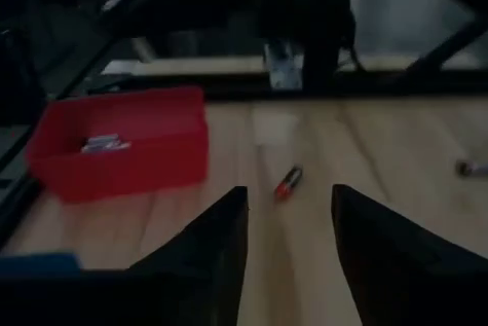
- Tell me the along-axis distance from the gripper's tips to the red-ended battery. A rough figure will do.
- 0.24 m in the pointing direction.
